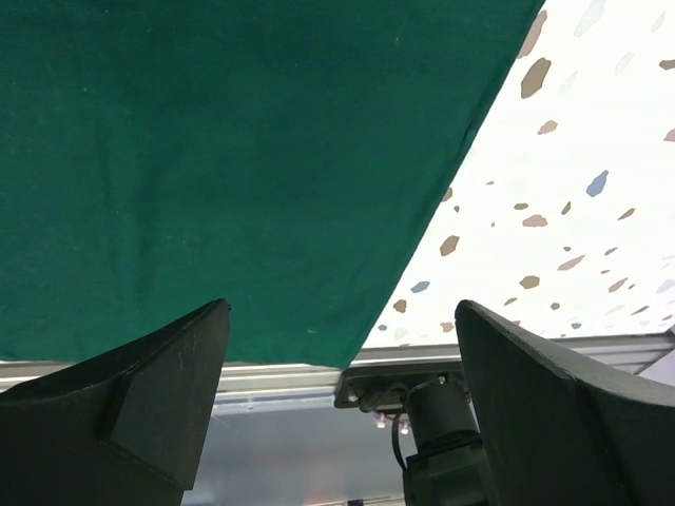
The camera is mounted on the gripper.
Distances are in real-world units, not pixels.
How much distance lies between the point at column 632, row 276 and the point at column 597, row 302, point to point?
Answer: 38 millimetres
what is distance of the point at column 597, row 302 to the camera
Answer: 385 millimetres
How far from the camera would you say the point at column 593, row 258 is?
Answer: 332 millimetres
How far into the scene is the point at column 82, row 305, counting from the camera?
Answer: 268 millimetres
